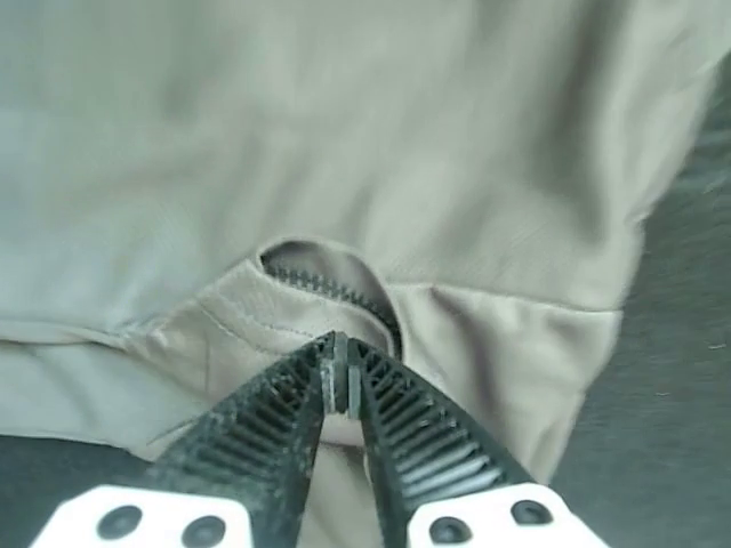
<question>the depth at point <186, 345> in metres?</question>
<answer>0.151 m</answer>
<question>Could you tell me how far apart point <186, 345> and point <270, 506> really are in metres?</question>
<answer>0.079 m</answer>
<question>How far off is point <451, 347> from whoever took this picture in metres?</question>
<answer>0.157 m</answer>
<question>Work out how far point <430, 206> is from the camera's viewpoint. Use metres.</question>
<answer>0.153 m</answer>
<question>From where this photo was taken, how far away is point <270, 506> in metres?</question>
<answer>0.082 m</answer>
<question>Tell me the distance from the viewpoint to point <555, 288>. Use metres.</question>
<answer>0.153 m</answer>
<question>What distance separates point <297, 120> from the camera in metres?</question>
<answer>0.146 m</answer>
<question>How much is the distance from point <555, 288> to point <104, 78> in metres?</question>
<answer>0.141 m</answer>
